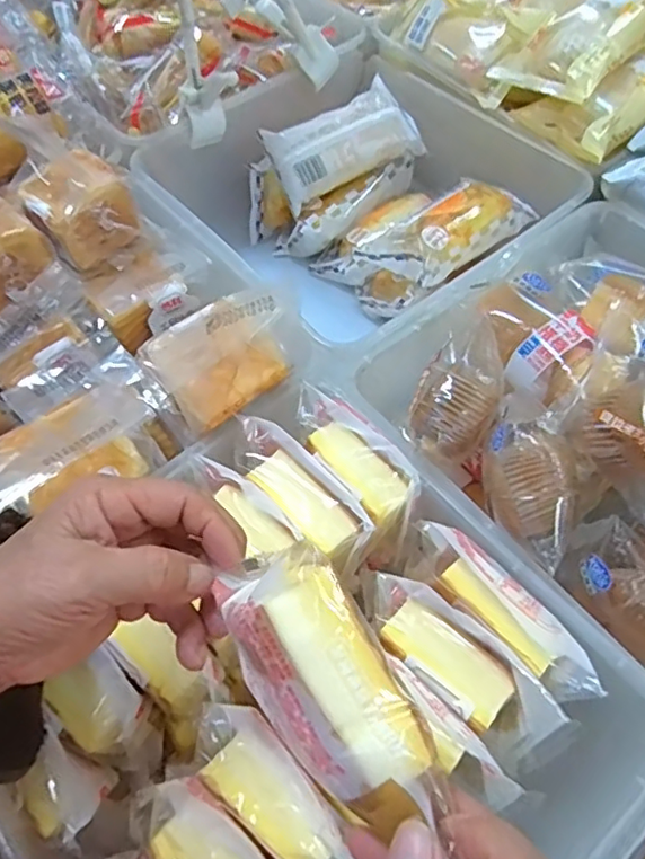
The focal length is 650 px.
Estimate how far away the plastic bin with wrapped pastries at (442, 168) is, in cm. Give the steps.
Edges: (134, 156), (591, 191)
True span: about 40.9 cm
Apparent span = sqrt((591 - 134)^2 + (191 - 156)^2) = 458 px
Distance = focal length * true span / apparent span = 650 * 40.9 / 458 = 58.0 cm
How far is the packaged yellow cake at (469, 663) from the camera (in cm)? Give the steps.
Edges: (369, 572), (552, 760)
True span: about 13.7 cm
Apparent span = sqrt((552 - 369)^2 + (760 - 572)^2) = 262 px
Distance = focal length * true span / apparent span = 650 * 13.7 / 262 = 34.0 cm
